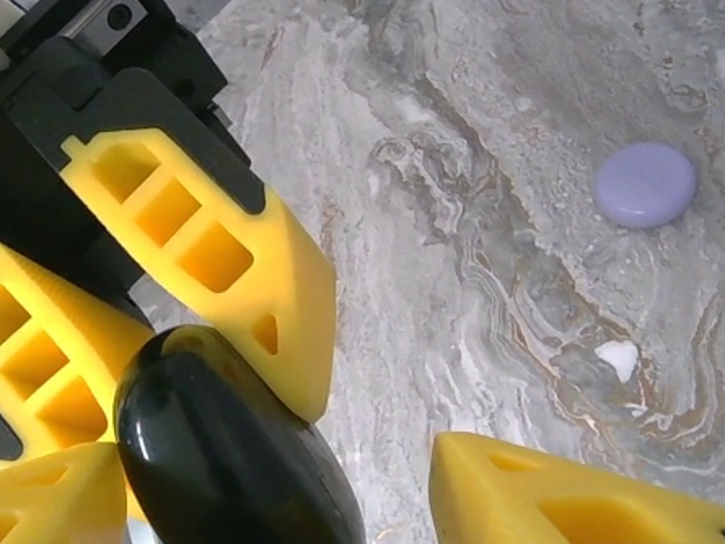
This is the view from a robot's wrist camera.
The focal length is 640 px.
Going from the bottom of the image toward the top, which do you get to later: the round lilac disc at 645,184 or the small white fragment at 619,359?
the round lilac disc
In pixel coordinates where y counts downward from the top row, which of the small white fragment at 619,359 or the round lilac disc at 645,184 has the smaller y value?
the round lilac disc
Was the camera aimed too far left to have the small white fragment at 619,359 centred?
yes
